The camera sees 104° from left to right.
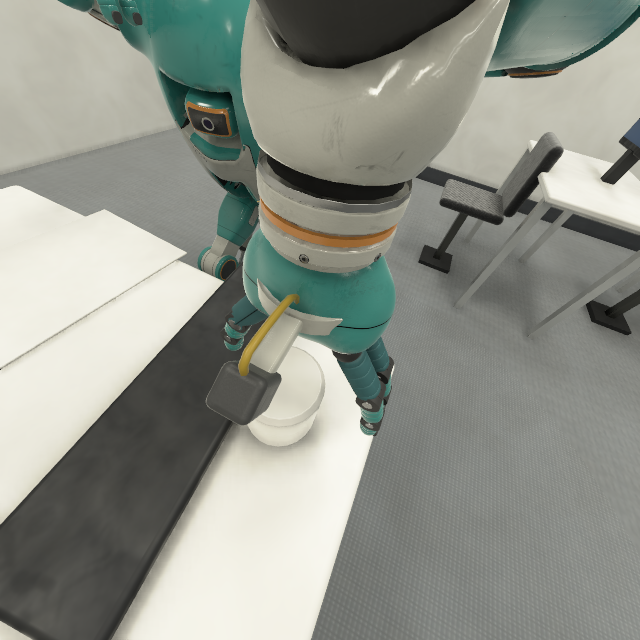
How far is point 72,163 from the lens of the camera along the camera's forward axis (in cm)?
198.4

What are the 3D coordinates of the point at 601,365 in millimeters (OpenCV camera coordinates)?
(1636, 264, 1451)

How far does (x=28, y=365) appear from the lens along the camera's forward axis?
306mm

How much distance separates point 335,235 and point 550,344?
1.979 meters

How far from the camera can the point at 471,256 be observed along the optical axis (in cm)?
197.2

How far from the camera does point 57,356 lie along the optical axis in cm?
31.7

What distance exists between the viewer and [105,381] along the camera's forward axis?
307 millimetres

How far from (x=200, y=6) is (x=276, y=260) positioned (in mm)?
567

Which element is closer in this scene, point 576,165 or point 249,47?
point 249,47

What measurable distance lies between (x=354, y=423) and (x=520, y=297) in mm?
1981

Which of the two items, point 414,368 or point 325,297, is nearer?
point 325,297

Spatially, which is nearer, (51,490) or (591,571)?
(51,490)

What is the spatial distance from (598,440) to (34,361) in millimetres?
1920

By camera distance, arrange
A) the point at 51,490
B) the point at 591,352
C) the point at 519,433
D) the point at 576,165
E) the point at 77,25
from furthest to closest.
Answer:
the point at 77,25, the point at 591,352, the point at 576,165, the point at 519,433, the point at 51,490

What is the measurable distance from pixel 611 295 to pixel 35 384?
3048 mm

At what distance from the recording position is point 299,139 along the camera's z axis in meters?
0.066

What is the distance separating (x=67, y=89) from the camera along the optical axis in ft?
6.154

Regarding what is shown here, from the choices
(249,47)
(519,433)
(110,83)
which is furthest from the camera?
(110,83)

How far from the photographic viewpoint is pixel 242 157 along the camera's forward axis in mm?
556

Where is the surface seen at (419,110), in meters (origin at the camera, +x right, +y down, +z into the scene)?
(0.022, -0.046, 0.055)

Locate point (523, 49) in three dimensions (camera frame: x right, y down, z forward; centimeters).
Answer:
(7.3, -9.7, 9.0)

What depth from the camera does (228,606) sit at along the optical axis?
0.210 m

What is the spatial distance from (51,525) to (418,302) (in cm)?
161.5
